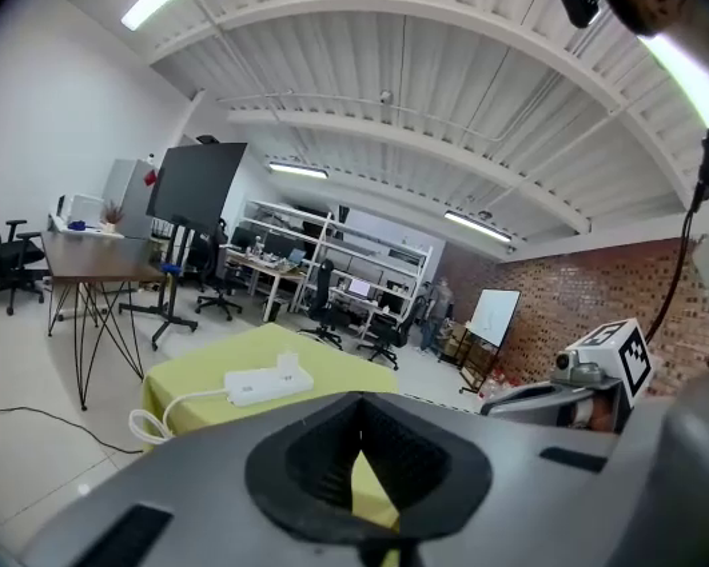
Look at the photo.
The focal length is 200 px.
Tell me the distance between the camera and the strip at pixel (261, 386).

Somewhere near 0.40 metres.

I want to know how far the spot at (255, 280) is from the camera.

3.62 metres or so.

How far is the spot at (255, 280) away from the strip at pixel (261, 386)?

That's roughly 3.64 metres.

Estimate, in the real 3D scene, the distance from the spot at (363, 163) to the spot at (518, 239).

~3.27 metres

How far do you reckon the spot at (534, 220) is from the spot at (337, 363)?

Just about 3.69 metres.

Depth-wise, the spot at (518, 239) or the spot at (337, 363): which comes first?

The spot at (337, 363) is closest.

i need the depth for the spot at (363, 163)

The depth is 3.19 metres.

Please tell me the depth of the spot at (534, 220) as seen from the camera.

Its depth is about 2.52 metres.

